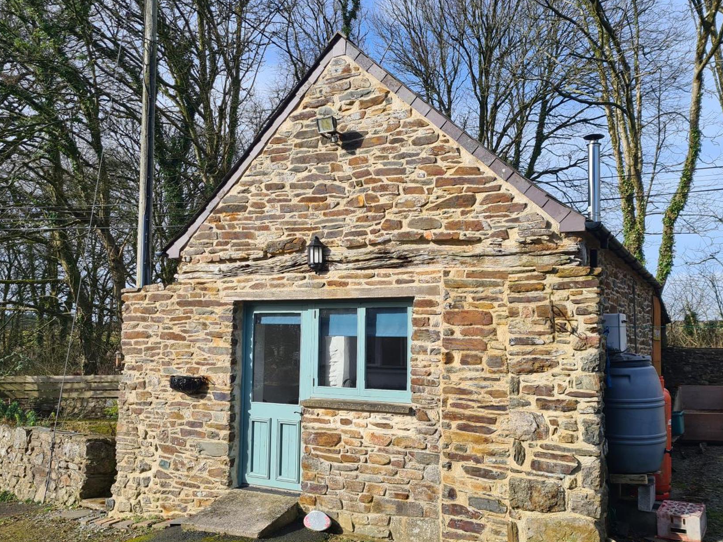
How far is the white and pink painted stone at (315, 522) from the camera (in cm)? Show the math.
Edge pixels: (303, 520), (331, 521)
Actual size ≈ 32.0 cm
Apparent size = √((331 - 303)² + (521 - 520)²) = 28 px
Focal length ≈ 600 px
Distance from the camera = focal length × actual size / apparent size = 600 × 32.0 / 28 = 685.7 cm
